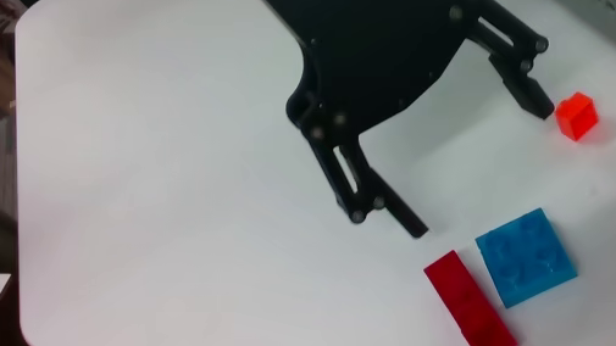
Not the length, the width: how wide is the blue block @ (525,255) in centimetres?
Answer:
3.1 centimeters
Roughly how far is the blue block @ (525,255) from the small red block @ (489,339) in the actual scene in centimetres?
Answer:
3.7 centimeters
